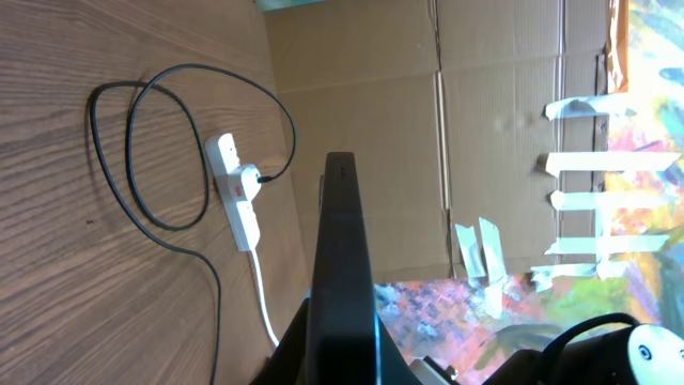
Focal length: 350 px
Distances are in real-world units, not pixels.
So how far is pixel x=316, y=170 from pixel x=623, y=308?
102.0 centimeters.
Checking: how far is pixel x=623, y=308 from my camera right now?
104.7 centimeters.
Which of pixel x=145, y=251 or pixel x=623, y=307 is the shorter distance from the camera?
Pixel x=145, y=251.
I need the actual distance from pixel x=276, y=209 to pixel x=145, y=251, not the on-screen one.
47.7 centimeters.
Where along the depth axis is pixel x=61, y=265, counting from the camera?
28.2 centimeters.
